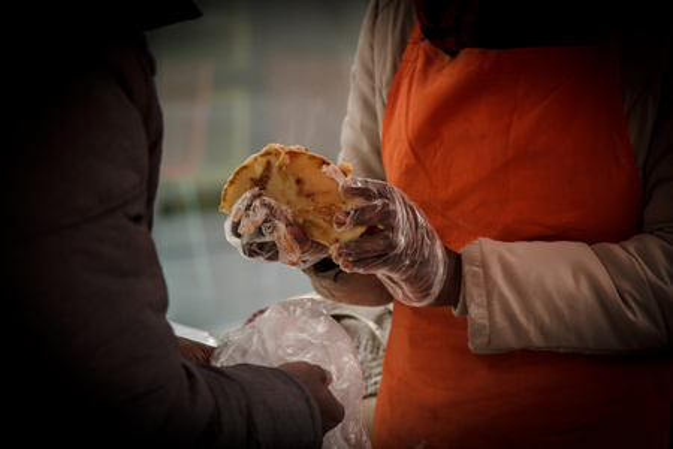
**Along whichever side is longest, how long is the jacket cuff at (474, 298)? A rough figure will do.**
Measured end to end, the jacket cuff at (474, 298) is approximately 13 centimetres.

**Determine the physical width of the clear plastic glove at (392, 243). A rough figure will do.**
Width-wise, the clear plastic glove at (392, 243) comes in at 11 centimetres.

